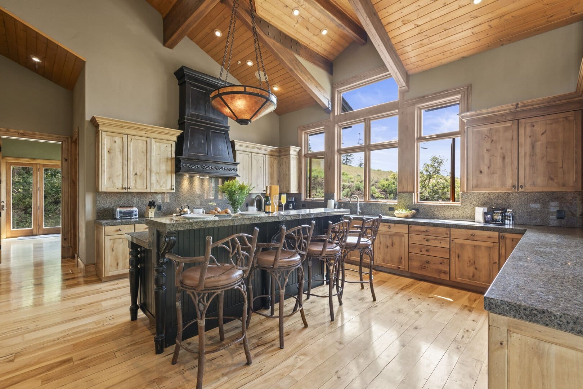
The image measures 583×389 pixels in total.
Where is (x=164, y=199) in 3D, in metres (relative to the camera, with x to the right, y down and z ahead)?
(-2.44, 0.10, 5.00)

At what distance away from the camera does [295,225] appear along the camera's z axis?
130 inches

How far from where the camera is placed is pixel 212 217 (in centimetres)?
233

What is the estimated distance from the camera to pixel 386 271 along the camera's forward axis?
4471 mm

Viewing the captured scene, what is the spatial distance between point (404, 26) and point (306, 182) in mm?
3750

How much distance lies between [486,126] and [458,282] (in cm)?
222

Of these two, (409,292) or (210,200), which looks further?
(210,200)

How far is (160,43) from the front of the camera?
5.04 m

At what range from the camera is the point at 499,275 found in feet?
4.05

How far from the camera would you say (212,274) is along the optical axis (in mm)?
1907

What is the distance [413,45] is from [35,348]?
5.94 meters

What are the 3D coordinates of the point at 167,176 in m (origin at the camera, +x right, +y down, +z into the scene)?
(-2.29, -0.32, 4.82)

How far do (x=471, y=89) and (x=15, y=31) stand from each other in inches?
282

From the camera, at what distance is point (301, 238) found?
2.59m

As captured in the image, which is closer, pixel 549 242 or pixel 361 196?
pixel 549 242

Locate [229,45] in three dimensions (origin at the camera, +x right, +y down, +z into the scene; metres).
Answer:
(-1.25, -3.01, 5.30)

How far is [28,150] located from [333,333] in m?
9.83

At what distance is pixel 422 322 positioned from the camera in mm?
2717

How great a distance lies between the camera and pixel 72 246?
18.0ft

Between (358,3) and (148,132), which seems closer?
(358,3)

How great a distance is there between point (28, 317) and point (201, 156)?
10.7ft

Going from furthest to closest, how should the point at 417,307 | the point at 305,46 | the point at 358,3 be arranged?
the point at 305,46 > the point at 358,3 > the point at 417,307

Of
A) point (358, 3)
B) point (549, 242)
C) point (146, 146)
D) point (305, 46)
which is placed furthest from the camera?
point (305, 46)
